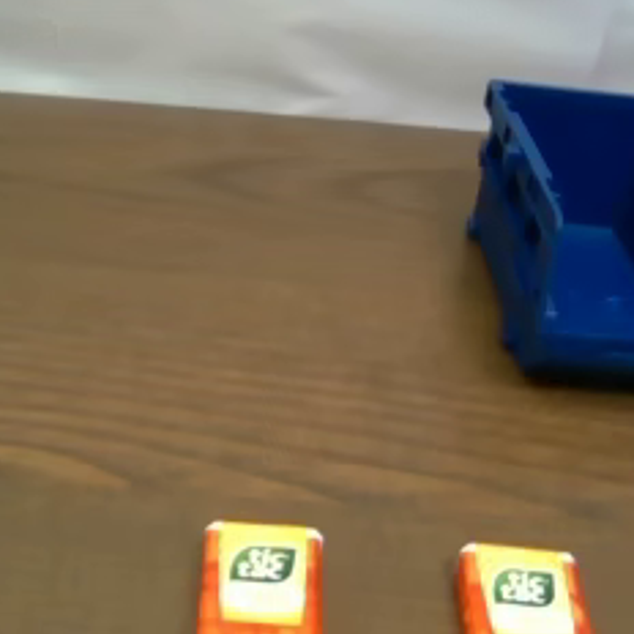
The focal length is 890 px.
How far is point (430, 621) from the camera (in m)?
0.28
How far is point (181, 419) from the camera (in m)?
0.35
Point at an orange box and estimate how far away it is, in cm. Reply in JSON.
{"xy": [258, 629], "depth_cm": 25.8}
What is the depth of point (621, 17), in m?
0.56
